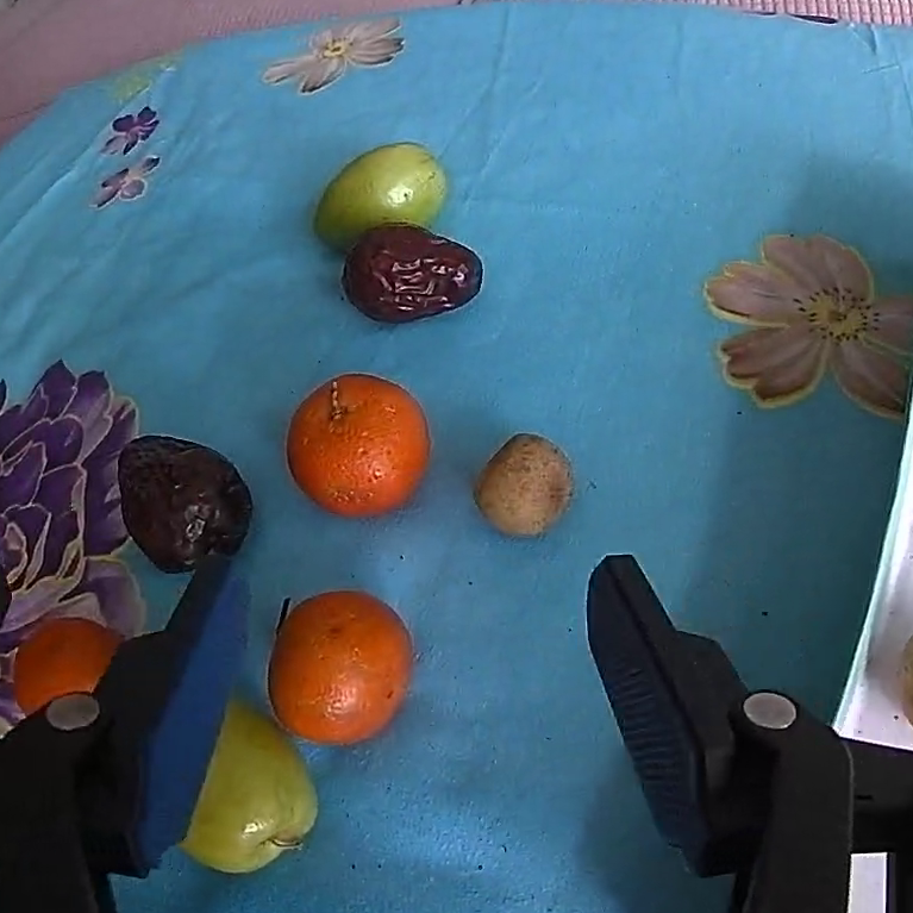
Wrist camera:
A graduated filter darkens the photo progressively toward its bottom edge. Which of the small brown round fruit seen at [524, 491] or the dark date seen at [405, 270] gets darkened more?
the small brown round fruit
Starting a slow upward pan at the bottom of the picture, which would a viewer see before the other: the small brown round fruit seen at [524, 491] or the dark date?
the small brown round fruit
